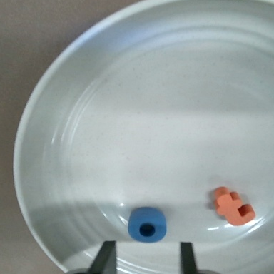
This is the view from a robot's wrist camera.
What up/down adjustment of the end effector, in its own frame, centers it on the beige plate at pixel (223, 93)?
Answer: Up by 9.6 cm.
Does the beige plate at pixel (223, 93) appear on the right-hand side relative to the gripper? (yes/no)
Answer: Yes.
